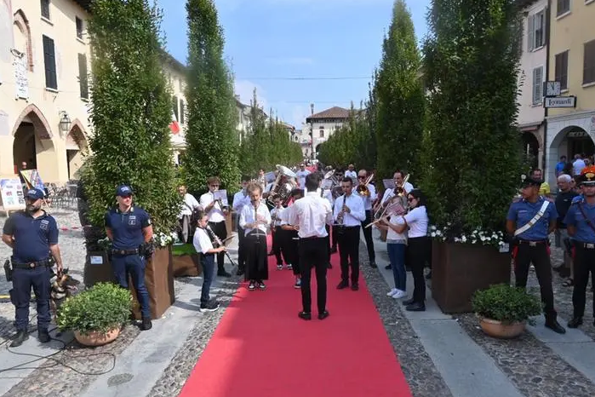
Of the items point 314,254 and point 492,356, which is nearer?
point 492,356

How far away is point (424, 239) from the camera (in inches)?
273

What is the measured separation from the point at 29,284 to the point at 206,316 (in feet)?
7.31

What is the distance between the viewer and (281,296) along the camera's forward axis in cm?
777

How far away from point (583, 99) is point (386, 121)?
11.4 metres

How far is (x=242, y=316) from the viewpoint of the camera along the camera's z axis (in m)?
6.85

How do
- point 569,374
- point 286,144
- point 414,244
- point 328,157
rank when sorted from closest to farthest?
point 569,374
point 414,244
point 286,144
point 328,157

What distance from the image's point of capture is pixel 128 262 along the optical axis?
6.21 metres

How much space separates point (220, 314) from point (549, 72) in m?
21.6

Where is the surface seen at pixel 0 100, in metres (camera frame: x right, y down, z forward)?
(-10.84, -3.55, 18.64)

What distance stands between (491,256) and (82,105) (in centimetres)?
2431

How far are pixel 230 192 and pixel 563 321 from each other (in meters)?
8.96

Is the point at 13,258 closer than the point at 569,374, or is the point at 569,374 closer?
the point at 569,374

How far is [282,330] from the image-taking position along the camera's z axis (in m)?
6.16

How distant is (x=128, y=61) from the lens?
22.1 ft

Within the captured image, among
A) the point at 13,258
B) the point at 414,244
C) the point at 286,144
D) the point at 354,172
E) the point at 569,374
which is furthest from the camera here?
the point at 286,144

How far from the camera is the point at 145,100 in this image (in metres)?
6.96

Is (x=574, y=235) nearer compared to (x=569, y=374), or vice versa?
(x=569, y=374)

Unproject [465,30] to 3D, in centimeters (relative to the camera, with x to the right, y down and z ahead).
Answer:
(225, -225, 674)

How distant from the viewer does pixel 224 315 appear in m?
6.91

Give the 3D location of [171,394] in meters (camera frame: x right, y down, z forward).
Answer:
(-1.17, 1.81, 4.62)

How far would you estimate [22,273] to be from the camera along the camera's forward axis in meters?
5.86

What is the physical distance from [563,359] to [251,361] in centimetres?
325
